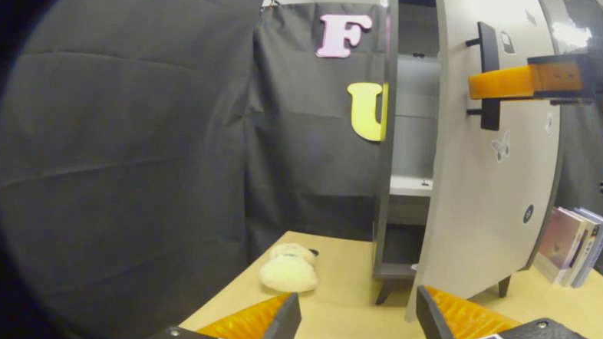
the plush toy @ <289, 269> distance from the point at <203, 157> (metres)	0.633
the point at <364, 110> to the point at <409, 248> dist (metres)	0.695
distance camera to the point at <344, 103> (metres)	1.033
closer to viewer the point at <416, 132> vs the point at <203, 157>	point at <416, 132>
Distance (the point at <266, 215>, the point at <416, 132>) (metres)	0.812
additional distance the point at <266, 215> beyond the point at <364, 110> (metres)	0.158
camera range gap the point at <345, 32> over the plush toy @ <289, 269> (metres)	0.471
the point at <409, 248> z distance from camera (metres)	0.548
